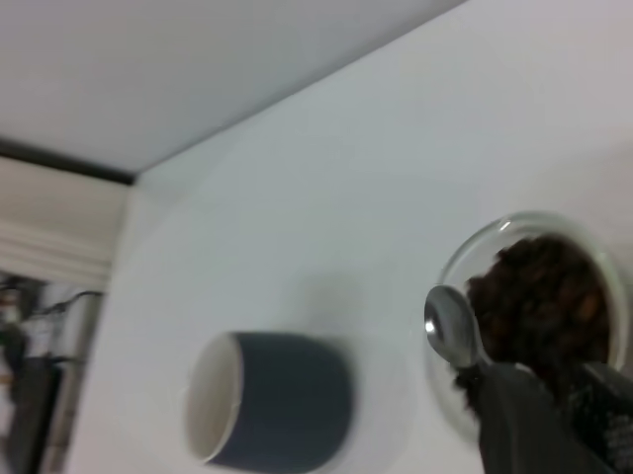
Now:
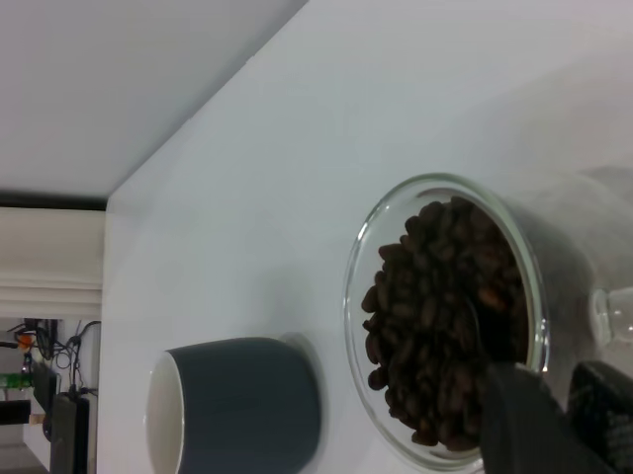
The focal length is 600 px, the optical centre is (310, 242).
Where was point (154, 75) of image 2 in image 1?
[229, 73]
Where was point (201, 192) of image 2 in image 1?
[247, 188]
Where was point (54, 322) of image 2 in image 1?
[38, 285]
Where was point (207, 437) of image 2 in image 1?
[257, 417]
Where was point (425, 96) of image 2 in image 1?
[510, 146]
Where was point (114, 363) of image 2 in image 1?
[116, 336]
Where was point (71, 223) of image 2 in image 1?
[95, 193]
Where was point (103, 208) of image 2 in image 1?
[129, 183]
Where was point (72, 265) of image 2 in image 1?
[89, 234]
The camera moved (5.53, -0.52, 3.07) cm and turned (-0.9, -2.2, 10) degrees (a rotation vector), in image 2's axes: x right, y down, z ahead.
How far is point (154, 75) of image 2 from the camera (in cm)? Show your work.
Same point in image 1: (229, 73)
Lens distortion: small
Without the rotation = (229, 73) rotated by (0.9, 2.2, -10) degrees = (223, 78)
Shift in x = 223 - 154 = 69 px
Pixels from centre = 223 - 310 = -87 px
Depth = (focal length * move right - pixels from centre * move ahead) / shift = (600 * 5.53 - (-87) * 3.07) / 69 = (3318 - (-267.09)) / 69 = 3585.09 / 69 = 52.0 cm
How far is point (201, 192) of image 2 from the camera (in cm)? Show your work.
Same point in image 1: (247, 188)
Lens distortion: small
Without the rotation = (247, 188) rotated by (0.9, 2.2, -10) degrees = (261, 188)
Shift in x = 261 - 201 = 60 px
Pixels from centre = 261 - 310 = -49 px
Depth = (focal length * move right - pixels from centre * move ahead) / shift = (600 * 5.53 - (-49) * 3.07) / 60 = (3318 - (-150.43)) / 60 = 3468.43 / 60 = 57.8 cm
